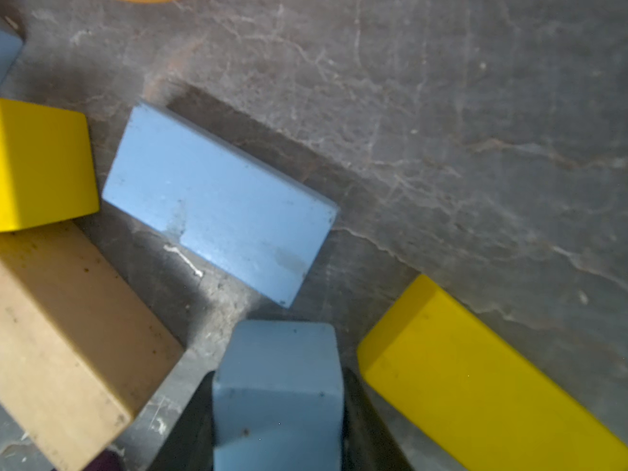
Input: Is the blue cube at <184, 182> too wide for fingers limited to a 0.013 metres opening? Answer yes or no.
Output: Yes
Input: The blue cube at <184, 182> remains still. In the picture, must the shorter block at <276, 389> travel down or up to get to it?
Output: Up
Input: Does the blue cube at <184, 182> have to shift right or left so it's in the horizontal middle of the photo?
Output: Right
